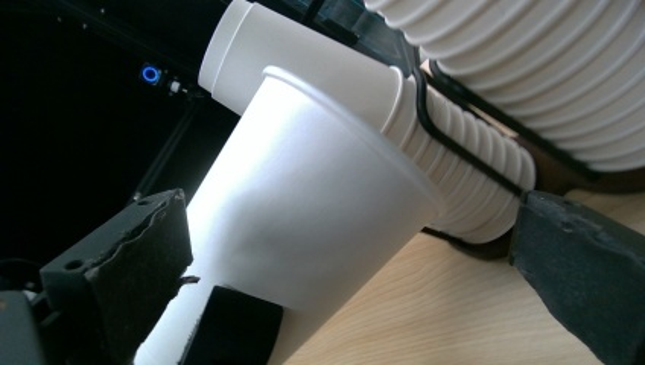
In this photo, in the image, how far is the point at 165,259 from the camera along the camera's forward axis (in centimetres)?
7.4

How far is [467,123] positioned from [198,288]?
0.628 ft

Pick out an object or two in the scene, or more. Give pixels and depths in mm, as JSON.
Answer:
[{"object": "cup", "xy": [305, 213], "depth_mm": 96}]

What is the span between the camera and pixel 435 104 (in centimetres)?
20.9

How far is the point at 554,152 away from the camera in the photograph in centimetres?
19.8

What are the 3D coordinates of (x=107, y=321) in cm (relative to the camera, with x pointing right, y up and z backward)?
(-3.7, -2.4, -5.6)

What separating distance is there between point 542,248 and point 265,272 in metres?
0.074

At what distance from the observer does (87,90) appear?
127.2cm

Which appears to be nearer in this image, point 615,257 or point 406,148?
point 615,257

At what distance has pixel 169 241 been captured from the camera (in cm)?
7.6

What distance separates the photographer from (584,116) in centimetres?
16.7

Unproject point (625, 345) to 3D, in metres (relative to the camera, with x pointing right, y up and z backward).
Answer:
(0.055, -0.030, -0.060)

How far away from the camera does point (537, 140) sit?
0.193 metres

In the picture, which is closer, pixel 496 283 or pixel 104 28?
pixel 496 283

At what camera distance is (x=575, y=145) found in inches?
7.40

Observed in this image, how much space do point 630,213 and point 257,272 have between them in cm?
21.9

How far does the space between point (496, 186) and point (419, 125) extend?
73mm

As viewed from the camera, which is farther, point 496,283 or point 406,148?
point 496,283
